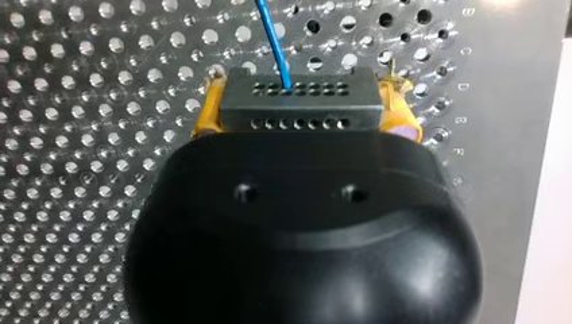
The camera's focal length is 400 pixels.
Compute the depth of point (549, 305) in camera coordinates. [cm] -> About 30.5 centimeters.
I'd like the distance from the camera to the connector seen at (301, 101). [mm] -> About 118 millimeters.
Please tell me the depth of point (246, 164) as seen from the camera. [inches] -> About 3.3 inches.
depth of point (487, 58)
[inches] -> About 8.9 inches.
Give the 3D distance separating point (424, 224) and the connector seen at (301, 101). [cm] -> About 5.8 centimeters.
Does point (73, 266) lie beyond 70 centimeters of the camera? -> No.
